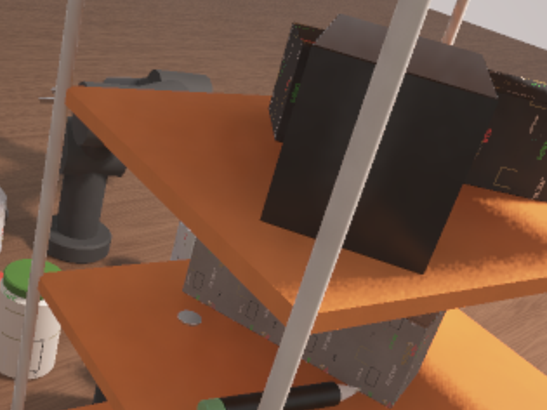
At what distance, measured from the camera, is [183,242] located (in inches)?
46.89

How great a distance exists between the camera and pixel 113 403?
48.3cm

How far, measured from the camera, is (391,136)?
14.82 inches

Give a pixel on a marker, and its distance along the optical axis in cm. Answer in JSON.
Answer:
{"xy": [249, 403], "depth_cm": 48.7}

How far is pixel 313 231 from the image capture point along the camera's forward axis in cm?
40.2

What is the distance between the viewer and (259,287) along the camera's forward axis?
1.158 feet

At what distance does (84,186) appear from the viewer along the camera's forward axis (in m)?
1.200

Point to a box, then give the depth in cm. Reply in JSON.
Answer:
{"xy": [408, 150], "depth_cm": 37.7}

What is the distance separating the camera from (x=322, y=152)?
386 millimetres

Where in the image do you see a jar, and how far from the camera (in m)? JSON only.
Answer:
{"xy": [13, 324], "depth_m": 0.898}
